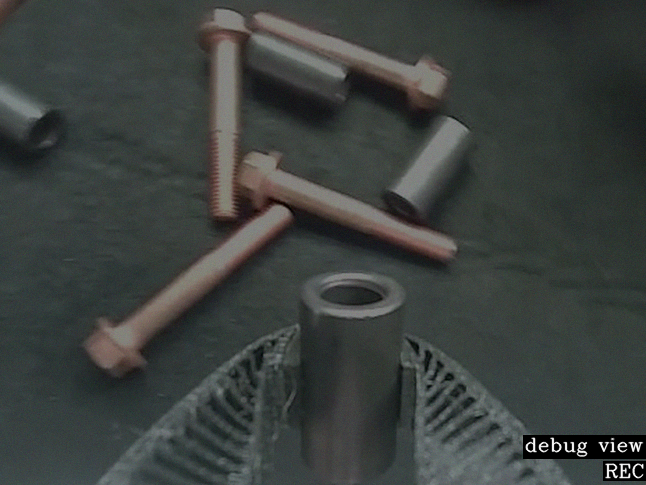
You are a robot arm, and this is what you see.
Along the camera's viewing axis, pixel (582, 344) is 21 cm out.
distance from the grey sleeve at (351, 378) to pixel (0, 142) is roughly 18 cm
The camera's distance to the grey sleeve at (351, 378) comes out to 11 cm.
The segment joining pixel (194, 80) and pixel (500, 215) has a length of 12 cm.
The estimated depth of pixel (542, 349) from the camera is 21 cm.
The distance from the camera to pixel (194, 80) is 24 cm.
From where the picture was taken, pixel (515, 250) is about 22 cm away.
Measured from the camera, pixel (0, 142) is 23 cm away.
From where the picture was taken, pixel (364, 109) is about 23 cm away.
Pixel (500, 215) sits 22 cm from the camera.
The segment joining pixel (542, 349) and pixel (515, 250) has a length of 3 cm.
